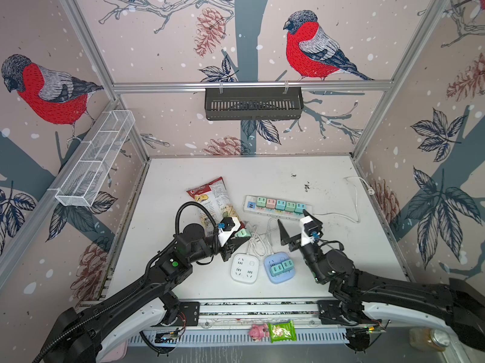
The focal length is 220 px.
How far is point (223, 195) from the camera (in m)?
0.99
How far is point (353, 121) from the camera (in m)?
1.10
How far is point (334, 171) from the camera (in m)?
1.17
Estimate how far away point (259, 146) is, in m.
1.24
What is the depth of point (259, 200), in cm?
96.1
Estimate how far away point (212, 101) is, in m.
0.96
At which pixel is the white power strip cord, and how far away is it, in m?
(371, 191), 1.104 m
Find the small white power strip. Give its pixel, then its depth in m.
(268, 175), 1.133 m
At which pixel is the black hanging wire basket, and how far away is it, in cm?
(222, 103), 95.6 cm
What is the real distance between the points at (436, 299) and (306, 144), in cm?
87.4
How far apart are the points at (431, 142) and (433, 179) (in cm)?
12.5
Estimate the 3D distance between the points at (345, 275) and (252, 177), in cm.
67.1
